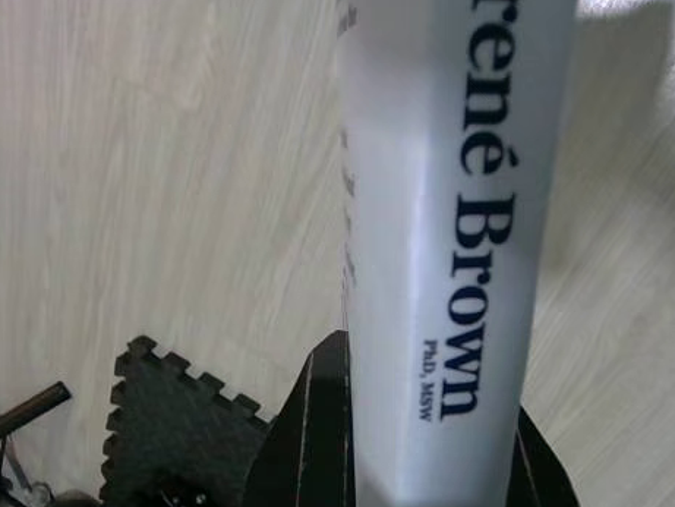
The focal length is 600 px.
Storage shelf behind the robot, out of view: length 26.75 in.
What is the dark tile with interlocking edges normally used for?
Cushioning or protecting a floor.
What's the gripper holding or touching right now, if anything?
A white book.
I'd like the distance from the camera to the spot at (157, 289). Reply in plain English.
716 mm.
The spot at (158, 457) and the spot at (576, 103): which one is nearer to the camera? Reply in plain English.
The spot at (576, 103) is nearer the lens.
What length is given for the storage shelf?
26.75 in
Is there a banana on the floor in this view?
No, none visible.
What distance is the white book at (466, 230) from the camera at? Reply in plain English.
I'd estimate 53 mm.
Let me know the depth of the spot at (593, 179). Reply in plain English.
Roughly 478 mm from the viewpoint.
